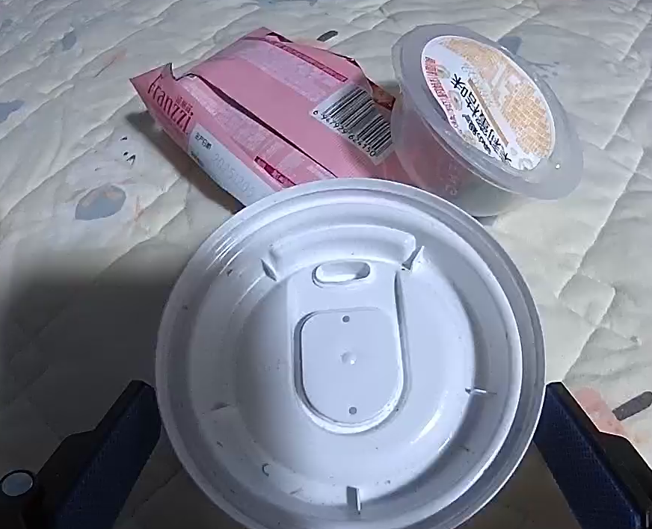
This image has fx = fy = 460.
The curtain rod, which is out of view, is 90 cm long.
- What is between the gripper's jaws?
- An item with a round white plastic lid is between the jaws.
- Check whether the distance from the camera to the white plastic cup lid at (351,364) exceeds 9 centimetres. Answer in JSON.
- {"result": true}
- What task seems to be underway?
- Picking up a lidded cup
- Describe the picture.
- A round white lid sits between two dark gripper jaws, with a pink snack wrapper and a translucent lidded cup behind it on a pale quilted surface.
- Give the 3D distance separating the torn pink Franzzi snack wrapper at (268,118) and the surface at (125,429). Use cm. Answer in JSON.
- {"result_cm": 11.0}
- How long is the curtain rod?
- 90 cm
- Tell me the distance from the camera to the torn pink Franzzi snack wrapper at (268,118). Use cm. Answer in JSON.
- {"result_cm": 15.4}
